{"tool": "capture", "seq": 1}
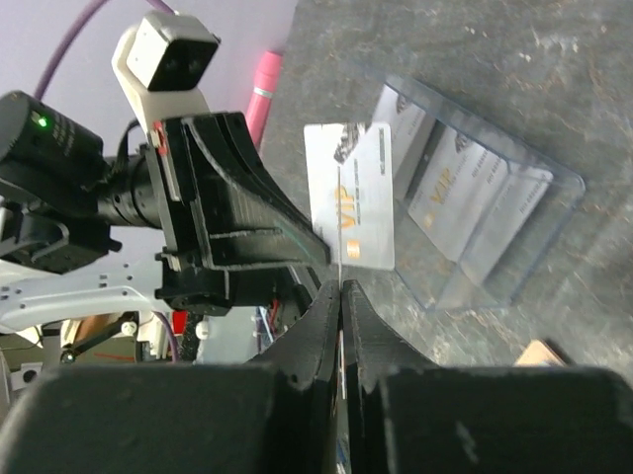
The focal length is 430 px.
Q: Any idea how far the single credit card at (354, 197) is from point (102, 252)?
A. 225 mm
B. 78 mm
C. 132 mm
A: A.
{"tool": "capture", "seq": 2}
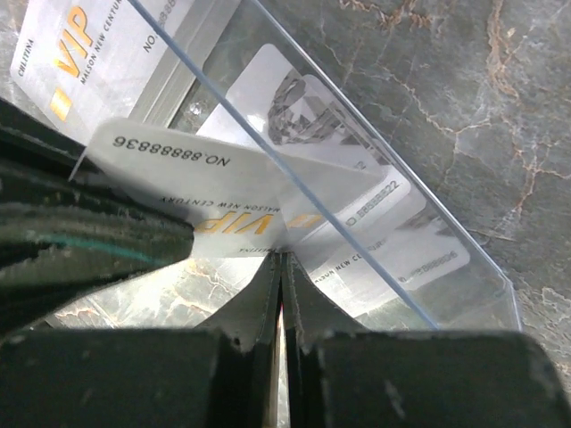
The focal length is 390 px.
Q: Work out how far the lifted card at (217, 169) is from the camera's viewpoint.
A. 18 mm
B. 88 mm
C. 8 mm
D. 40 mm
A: B.
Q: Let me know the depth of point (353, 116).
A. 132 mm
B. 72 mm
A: A.
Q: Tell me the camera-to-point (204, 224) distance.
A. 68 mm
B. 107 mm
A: B.
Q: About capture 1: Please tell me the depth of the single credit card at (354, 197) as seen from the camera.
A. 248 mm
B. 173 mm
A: A.
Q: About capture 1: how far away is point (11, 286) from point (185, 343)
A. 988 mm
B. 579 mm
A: B.
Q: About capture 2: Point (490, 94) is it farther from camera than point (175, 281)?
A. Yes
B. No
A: B.
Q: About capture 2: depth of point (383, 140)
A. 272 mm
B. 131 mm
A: B.
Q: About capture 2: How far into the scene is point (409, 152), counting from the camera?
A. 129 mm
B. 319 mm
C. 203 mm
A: A.
